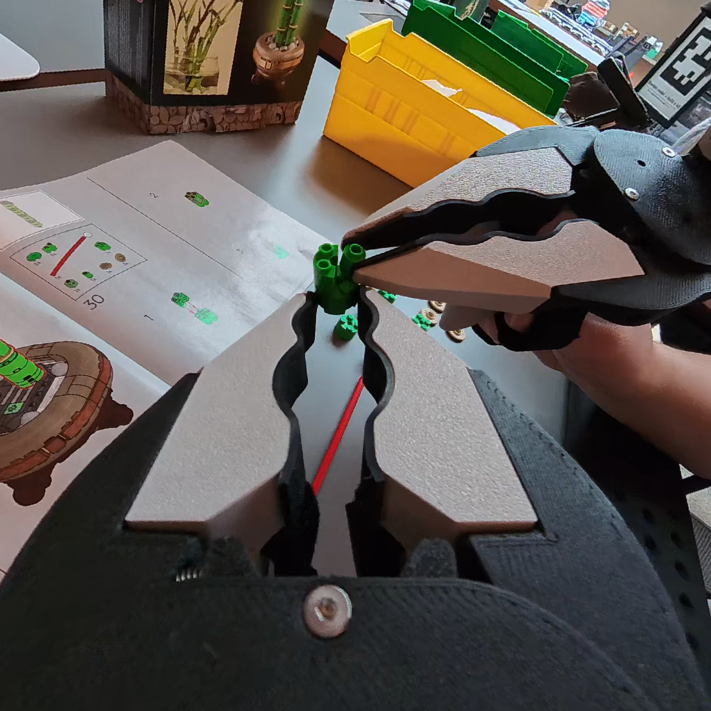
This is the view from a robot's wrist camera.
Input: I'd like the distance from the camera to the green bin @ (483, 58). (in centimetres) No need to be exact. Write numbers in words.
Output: Sixty-two centimetres
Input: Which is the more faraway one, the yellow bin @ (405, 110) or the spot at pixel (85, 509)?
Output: The yellow bin @ (405, 110)
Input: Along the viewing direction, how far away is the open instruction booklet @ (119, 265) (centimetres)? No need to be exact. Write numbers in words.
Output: Twenty-four centimetres
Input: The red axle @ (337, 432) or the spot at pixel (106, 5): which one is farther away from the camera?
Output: The spot at pixel (106, 5)
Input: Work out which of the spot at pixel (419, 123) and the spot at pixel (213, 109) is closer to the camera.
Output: The spot at pixel (213, 109)
